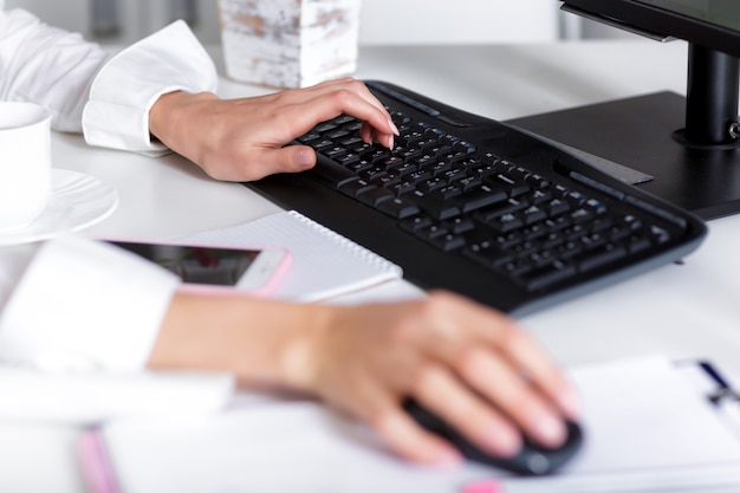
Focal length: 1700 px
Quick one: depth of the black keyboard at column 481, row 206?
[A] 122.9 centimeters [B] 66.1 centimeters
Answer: [A] 122.9 centimeters
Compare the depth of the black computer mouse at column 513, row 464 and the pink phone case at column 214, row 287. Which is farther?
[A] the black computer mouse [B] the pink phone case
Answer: [B] the pink phone case
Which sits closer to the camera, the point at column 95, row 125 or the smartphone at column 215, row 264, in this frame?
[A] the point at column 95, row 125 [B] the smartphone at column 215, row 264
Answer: [B] the smartphone at column 215, row 264
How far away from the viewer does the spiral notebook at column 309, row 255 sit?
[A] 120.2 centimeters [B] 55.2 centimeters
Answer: [A] 120.2 centimeters
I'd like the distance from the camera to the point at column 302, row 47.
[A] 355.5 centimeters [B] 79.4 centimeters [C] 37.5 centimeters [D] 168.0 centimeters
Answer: [D] 168.0 centimeters
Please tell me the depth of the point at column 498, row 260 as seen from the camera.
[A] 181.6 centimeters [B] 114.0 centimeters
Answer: [B] 114.0 centimeters
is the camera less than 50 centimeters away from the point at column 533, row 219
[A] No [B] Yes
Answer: [A] No
